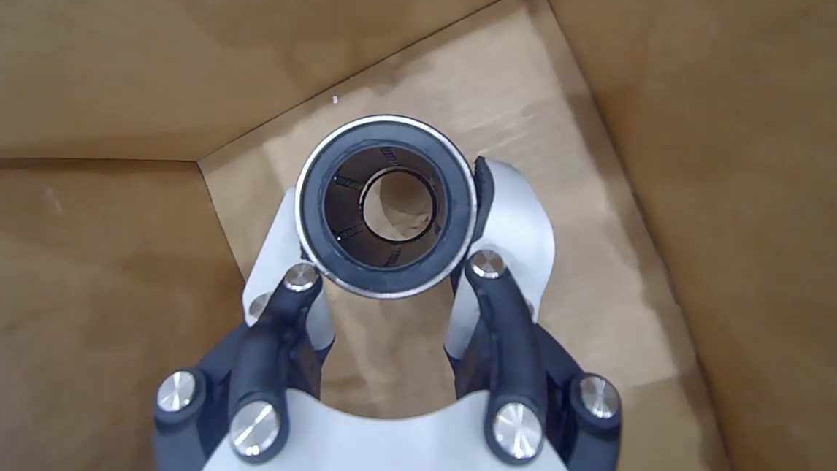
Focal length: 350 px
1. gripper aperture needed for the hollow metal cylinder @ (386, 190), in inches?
Close to 1.9 inches.
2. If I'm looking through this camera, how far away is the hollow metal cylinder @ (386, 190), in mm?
The depth is 188 millimeters.
